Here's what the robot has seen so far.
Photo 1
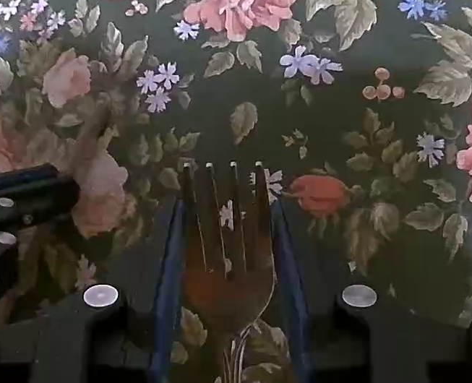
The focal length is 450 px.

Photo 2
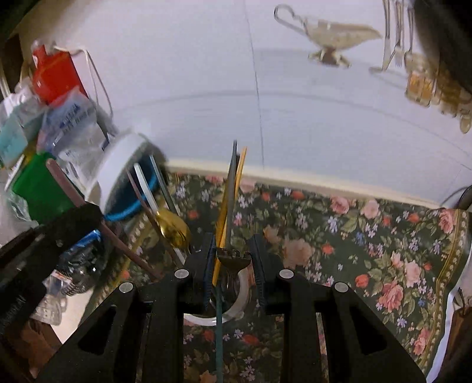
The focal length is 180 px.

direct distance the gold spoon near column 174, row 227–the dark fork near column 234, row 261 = 3.8 inches
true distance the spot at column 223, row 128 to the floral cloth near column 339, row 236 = 11.0 inches
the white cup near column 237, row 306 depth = 6.5 inches
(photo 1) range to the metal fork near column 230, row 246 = 7.2 inches
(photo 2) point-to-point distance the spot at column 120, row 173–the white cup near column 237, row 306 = 10.6 inches
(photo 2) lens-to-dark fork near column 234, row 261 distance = 4.4 inches
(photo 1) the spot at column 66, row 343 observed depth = 2.8 inches
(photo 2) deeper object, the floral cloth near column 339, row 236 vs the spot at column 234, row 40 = the floral cloth near column 339, row 236
